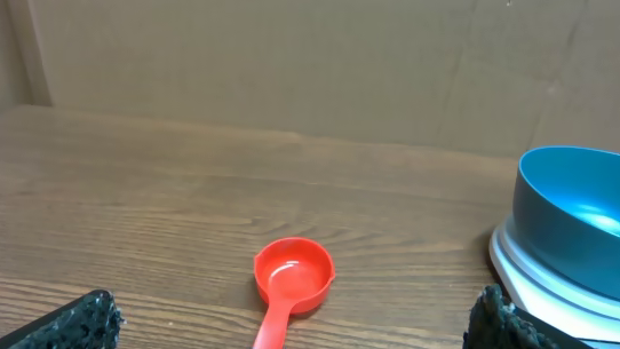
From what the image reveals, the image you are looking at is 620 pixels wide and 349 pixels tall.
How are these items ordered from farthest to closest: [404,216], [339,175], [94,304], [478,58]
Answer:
1. [478,58]
2. [339,175]
3. [404,216]
4. [94,304]

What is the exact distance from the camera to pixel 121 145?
52.6cm

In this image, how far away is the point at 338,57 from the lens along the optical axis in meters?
0.560

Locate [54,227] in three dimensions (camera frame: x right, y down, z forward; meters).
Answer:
(-0.255, 0.053, 0.360)

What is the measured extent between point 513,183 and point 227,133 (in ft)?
1.401

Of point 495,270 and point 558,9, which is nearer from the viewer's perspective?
point 495,270

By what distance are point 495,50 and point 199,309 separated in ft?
1.704

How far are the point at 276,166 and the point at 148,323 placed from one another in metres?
0.274

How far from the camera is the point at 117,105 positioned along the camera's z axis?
61.9 centimetres

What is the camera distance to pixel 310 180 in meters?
0.485

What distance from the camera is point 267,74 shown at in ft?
1.898

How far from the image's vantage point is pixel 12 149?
1.614 ft

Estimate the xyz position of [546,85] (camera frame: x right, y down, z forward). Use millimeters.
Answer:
(350, -132, 559)

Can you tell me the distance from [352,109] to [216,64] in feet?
0.735

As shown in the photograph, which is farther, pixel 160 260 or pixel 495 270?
pixel 495 270

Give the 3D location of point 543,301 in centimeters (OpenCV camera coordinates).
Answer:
(18.9, 10.3, 30.1)

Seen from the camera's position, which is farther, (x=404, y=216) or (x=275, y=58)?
(x=275, y=58)

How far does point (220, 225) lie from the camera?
1.271ft

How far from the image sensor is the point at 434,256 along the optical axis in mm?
373

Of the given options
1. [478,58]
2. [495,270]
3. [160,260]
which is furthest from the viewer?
[478,58]

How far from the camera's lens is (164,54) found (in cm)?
57.4

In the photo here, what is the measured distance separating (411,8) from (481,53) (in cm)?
12.2

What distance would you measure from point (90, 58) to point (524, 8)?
0.649m
